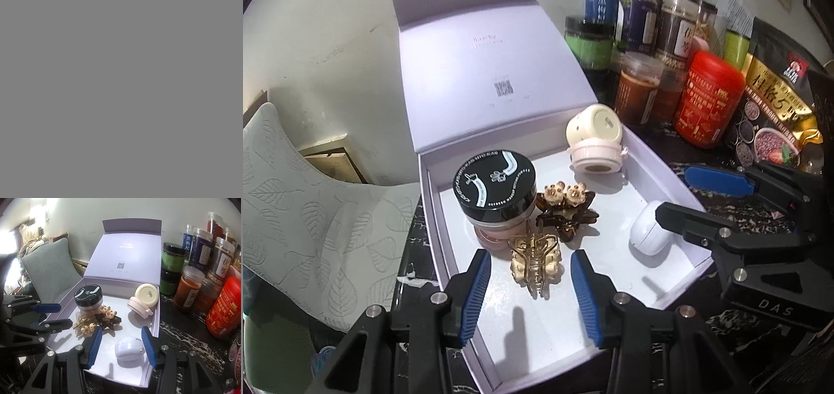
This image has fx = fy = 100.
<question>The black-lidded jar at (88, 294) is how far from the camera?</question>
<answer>Around 21.3 cm.</answer>
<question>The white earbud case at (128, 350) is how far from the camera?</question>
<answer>Around 13.4 cm.</answer>
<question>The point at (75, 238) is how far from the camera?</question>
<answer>Around 77.4 cm.</answer>
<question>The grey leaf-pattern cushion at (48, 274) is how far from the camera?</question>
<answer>Around 63.1 cm.</answer>
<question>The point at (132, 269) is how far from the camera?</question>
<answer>Around 26.7 cm.</answer>
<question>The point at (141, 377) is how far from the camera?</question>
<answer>Around 13.1 cm.</answer>
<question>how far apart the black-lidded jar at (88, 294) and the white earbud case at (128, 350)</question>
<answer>Looks like 14.1 cm.</answer>
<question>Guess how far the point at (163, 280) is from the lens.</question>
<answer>I'd estimate 28.0 cm.</answer>
